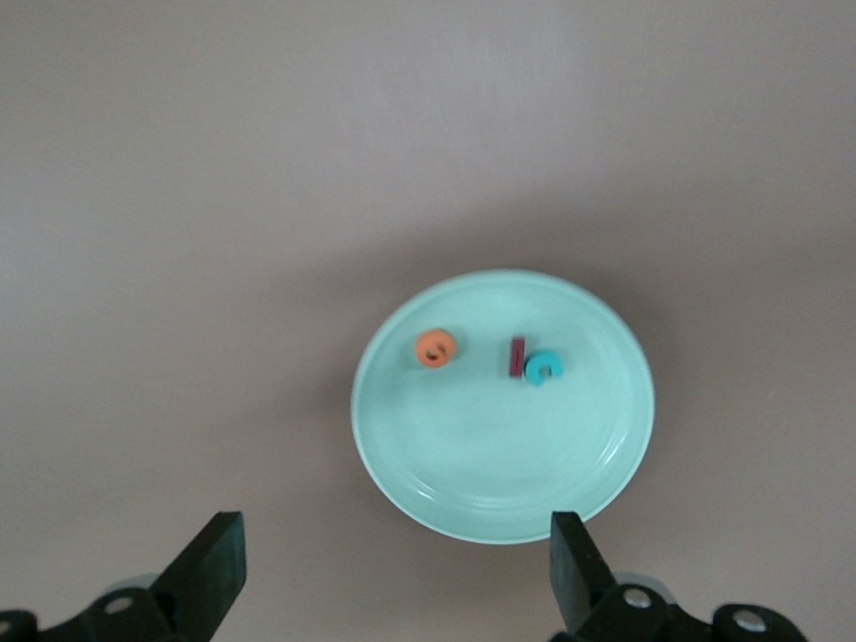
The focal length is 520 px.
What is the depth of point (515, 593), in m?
0.413
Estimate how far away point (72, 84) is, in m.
0.310
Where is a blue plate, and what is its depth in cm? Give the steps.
Position in the image: (476, 451)
Endpoints: (352, 407), (653, 407)
Size in pixels = 653 - 352 = 301 px
Real size: about 19.5 cm
Depth = focal length * real size / size in pixels = 520 * 19.5 / 301 = 33.7 cm
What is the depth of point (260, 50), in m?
0.301
